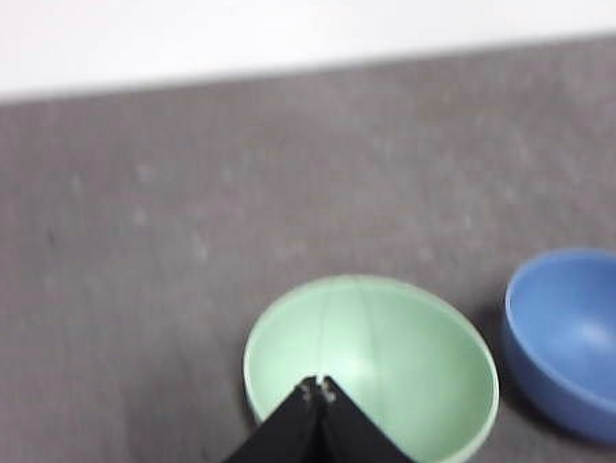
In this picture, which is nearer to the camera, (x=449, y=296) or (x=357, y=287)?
(x=357, y=287)

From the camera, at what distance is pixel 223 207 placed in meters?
0.60

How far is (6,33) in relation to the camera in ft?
2.32

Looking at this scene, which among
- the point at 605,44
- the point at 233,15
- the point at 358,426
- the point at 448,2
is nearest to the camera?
the point at 358,426

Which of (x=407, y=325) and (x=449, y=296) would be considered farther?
(x=449, y=296)

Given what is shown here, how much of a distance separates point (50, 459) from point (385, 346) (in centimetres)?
22.9

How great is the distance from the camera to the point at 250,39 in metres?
0.81

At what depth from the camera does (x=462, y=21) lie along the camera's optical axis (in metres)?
0.91

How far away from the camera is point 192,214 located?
0.59 meters

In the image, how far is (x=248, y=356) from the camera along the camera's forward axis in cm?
36.9

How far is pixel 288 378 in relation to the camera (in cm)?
41.0

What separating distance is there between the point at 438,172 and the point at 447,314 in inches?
11.64

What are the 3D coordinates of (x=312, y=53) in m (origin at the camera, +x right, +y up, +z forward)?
(0.006, 0.238, 0.854)

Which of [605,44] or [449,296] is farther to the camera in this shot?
[605,44]

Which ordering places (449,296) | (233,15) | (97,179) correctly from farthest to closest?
1. (233,15)
2. (97,179)
3. (449,296)

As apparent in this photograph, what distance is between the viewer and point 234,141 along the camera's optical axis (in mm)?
699

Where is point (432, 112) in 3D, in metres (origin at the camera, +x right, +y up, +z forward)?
(0.152, 0.146, 0.776)

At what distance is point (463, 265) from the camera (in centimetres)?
55.7

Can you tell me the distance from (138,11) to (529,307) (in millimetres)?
553

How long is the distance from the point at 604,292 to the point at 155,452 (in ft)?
1.13

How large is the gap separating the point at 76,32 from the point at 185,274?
1.203 ft

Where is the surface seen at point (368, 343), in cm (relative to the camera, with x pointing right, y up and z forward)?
(4.3, -7.9, 43.7)

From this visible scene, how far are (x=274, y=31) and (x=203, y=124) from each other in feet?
0.58
